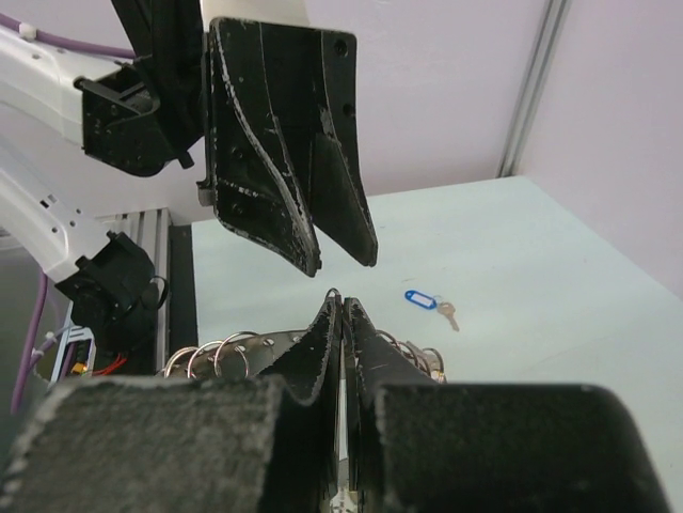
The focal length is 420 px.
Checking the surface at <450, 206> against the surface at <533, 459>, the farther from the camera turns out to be the surface at <450, 206>.
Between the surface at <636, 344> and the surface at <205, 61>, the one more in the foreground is the surface at <205, 61>.
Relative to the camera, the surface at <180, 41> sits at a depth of 25.1 cm.
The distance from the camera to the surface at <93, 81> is 29.2 cm.
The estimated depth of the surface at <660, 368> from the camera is 52.9 cm.
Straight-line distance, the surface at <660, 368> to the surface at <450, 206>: 41.9 cm.
